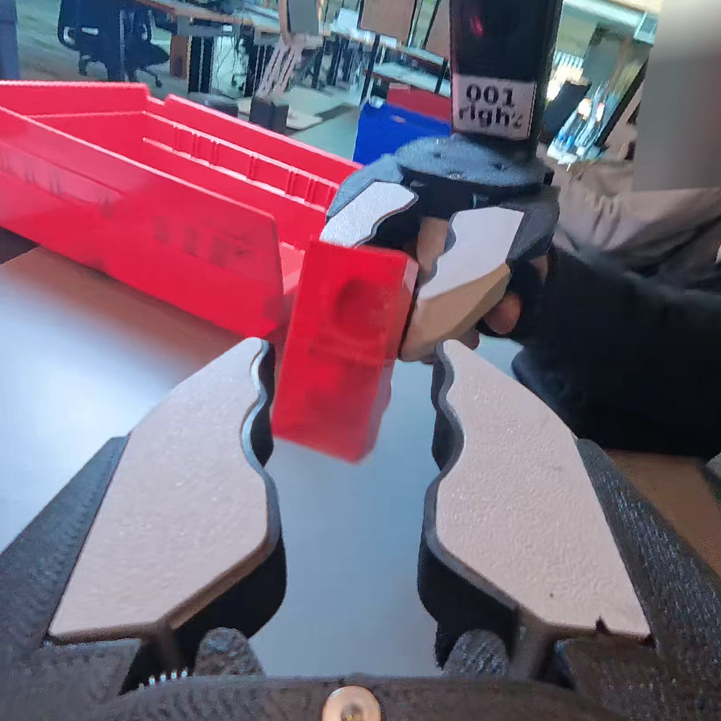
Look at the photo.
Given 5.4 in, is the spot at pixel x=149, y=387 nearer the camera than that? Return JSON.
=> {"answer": false}
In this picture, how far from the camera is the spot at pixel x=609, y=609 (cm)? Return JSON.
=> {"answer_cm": 6.4}
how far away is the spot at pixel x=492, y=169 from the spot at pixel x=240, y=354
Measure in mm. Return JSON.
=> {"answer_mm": 171}
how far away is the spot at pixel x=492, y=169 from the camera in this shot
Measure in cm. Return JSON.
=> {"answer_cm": 23.5}
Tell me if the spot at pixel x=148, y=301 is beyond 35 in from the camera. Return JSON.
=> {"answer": false}
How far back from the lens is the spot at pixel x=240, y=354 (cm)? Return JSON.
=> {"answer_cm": 11.7}
